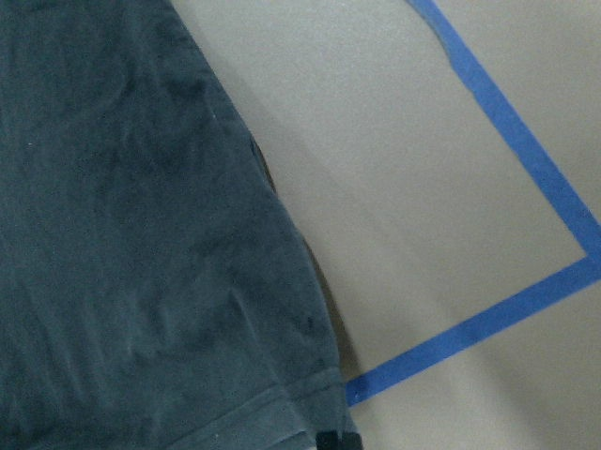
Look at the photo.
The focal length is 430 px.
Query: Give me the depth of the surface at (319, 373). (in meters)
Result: 0.183 m.
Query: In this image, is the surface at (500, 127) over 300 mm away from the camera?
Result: No.
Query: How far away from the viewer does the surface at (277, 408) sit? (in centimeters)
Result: 19.7 cm.
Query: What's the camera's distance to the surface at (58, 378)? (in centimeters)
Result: 24.0 cm.
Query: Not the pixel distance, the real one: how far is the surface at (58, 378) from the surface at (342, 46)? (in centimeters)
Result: 23.2 cm.
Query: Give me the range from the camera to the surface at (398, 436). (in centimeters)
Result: 18.4 cm.
